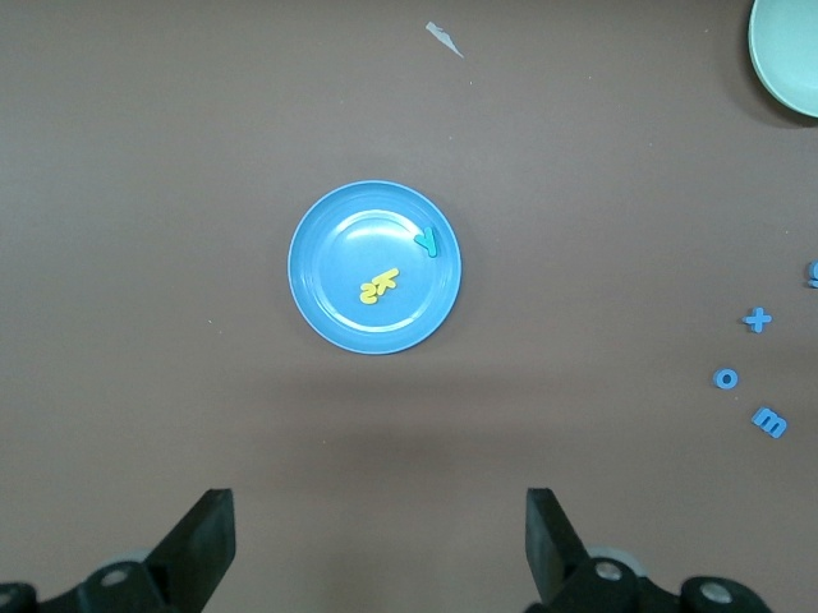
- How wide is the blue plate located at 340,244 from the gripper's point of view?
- Looks like 20.0 cm.
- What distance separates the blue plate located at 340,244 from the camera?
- Roughly 58.1 cm from the viewpoint.
